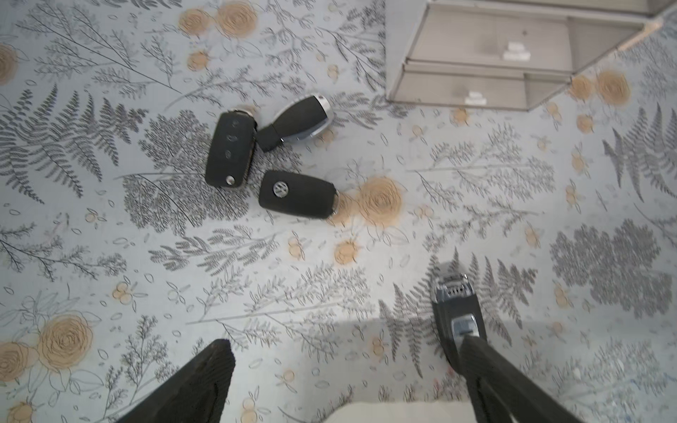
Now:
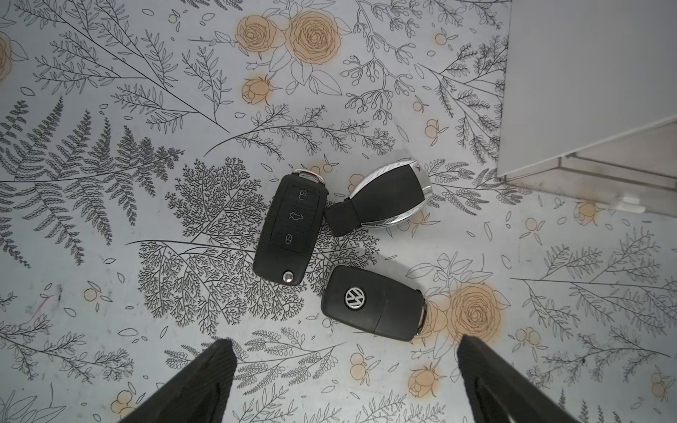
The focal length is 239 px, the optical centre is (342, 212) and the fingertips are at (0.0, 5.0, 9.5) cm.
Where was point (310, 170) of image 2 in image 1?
[242, 109]
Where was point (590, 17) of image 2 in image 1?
out of view
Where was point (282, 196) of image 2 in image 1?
[220, 125]
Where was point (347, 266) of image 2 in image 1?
[274, 170]
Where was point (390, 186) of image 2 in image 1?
[299, 110]
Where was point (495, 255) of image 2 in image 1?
[392, 156]
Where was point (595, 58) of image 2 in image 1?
out of view
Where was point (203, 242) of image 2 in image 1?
[169, 172]
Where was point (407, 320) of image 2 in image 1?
[322, 200]
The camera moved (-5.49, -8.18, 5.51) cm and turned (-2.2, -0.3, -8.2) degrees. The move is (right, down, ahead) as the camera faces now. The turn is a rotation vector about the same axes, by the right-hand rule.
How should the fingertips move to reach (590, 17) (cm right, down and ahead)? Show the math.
Match in image 1: out of view, so can't triangulate
Estimated depth ~ 12.8 cm
Right of the camera ~ 13.4 cm
Down from the camera ~ -9.9 cm
Offset = (right, down, depth) - fingertips = (13.4, -9.9, 12.8) - (0.0, 5.0, 9.5) = (13.4, -14.9, 3.3) cm
Would closing now pinch that exact spot? no
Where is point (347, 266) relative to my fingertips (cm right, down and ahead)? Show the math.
Match in image 1: (274, 170)
Lens distortion: small
With the camera's turn undone = (274, 170) rotated by (2.2, 0.3, 8.2) degrees = (282, 151)
Parallax in y = 151 - 266 = -115 px
Pixels from centre = 151 - 212 = -61 px
Depth = (focal length * move down - pixels from centre * move ahead) / parallax = (239 * (-8.18) - (-61) * 5.51) / (-115) = (-1955.02 - (-336.11)) / (-115) = -1618.91 / (-115) = 14.1 cm
Right of the camera ~ 0.3 cm
Down from the camera ~ 3.0 cm
Offset = (right, down, depth) - fingertips = (0.3, 3.0, 14.1) - (0.0, 5.0, 9.5) = (0.3, -2.0, 4.6) cm
Would closing now pinch that exact spot? no
